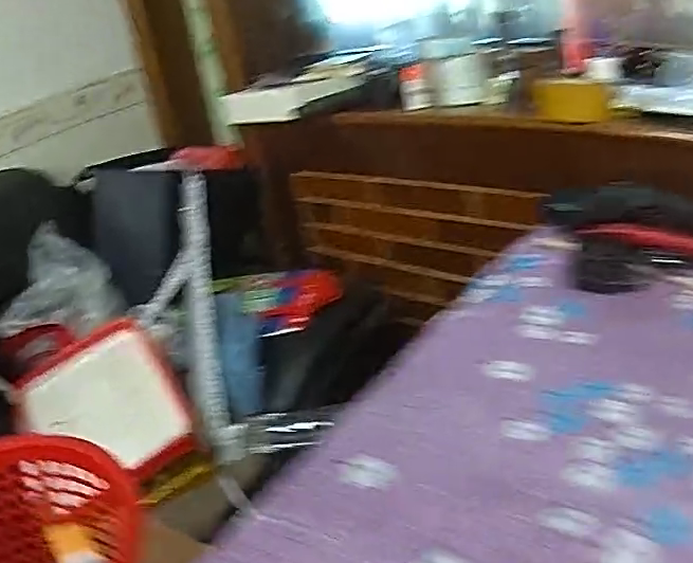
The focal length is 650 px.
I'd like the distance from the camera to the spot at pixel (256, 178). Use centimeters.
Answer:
~131.7 centimeters.
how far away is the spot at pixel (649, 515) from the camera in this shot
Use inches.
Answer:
~11.6 inches.
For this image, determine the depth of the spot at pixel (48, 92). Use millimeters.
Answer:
~1433 millimeters.
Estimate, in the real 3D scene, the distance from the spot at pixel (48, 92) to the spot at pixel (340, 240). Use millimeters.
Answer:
~833 millimeters.
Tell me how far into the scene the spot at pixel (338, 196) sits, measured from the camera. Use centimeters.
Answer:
~119.2 centimeters.
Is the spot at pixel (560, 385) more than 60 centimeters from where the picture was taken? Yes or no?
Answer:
No.
